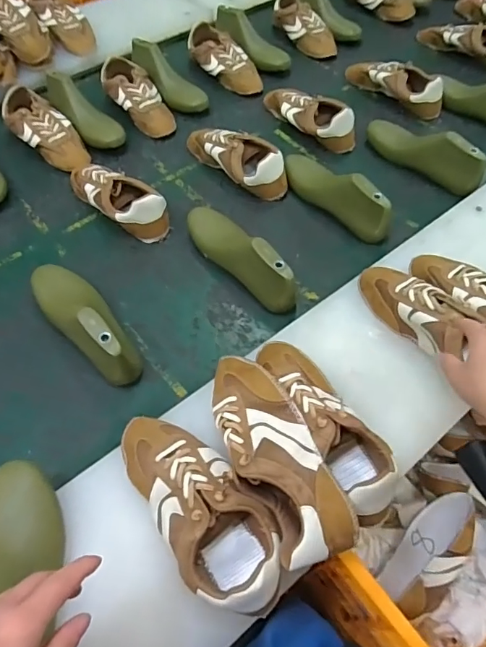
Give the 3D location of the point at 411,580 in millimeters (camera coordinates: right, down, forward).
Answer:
(280, 428, 753)

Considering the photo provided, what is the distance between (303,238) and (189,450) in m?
0.474

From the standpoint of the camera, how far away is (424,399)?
59.2cm

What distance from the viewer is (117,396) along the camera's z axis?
0.645 m

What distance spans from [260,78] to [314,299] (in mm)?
620

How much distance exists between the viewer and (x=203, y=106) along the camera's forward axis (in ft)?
3.301

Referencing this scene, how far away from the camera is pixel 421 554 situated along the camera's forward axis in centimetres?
78.0

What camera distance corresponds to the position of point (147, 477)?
1.620 ft

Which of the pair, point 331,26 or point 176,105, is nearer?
point 176,105

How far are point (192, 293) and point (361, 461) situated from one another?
1.230 ft

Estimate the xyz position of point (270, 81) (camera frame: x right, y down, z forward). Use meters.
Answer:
(0.066, -0.587, 1.093)

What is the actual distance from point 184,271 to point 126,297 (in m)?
0.104

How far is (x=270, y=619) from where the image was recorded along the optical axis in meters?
0.468

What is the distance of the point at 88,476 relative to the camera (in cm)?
53.4

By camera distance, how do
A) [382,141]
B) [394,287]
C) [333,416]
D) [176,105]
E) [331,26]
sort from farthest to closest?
1. [331,26]
2. [176,105]
3. [382,141]
4. [394,287]
5. [333,416]

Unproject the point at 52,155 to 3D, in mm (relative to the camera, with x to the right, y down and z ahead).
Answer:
(-379, -335, 900)

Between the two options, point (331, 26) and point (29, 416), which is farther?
point (331, 26)

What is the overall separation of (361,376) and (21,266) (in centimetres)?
58.5

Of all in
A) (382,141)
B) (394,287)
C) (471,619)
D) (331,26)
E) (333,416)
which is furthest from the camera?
(331,26)

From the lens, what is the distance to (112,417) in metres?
0.628

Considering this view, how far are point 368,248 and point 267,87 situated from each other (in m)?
0.555

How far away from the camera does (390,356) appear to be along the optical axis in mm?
625

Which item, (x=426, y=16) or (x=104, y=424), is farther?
(x=426, y=16)
